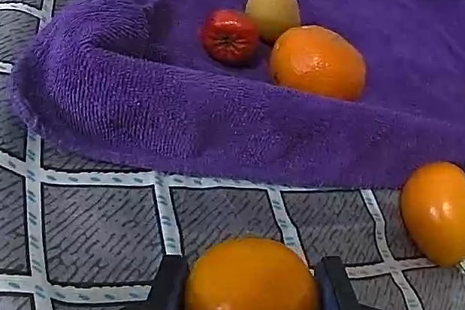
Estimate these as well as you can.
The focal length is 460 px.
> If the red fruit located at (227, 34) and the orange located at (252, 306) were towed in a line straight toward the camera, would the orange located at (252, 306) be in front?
yes
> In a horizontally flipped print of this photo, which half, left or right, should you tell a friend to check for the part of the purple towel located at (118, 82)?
right
